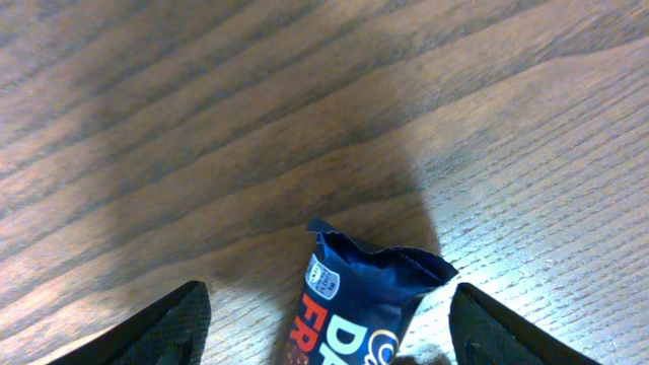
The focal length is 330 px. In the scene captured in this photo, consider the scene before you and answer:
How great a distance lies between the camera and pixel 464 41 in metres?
0.09

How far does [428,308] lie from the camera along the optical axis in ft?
0.35

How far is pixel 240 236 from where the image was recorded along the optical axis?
0.332 ft

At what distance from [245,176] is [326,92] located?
0.03 metres

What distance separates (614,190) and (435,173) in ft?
0.18

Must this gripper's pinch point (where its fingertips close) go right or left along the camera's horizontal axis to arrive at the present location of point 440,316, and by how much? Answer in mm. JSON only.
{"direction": "right", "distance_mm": 38}

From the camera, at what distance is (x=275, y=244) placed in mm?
102

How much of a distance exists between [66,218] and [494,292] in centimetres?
13.6

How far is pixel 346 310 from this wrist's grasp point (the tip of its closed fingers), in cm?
1.4

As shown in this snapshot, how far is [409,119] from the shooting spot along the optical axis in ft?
0.31

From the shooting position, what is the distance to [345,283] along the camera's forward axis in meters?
0.08

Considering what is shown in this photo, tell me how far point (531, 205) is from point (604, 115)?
0.03 meters

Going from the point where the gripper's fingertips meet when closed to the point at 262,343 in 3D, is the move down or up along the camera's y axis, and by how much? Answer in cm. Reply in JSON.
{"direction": "down", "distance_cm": 1.9}

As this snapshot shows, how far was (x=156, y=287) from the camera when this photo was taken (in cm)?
10.4

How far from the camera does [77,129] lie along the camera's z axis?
0.311ft

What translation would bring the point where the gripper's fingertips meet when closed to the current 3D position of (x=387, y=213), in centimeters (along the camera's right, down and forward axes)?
(1.9, -2.5, 0.5)

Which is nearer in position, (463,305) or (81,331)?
(463,305)

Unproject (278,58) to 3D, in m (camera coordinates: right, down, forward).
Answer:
(-0.014, -0.035, 0.091)

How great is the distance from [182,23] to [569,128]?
0.11m

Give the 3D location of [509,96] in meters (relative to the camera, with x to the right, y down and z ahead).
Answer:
(0.052, -0.025, 0.094)

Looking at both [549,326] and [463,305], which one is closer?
[463,305]

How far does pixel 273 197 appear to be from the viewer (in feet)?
0.32

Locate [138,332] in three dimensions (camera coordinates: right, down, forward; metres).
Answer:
(-0.038, 0.030, 0.065)

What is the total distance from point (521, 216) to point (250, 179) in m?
0.08
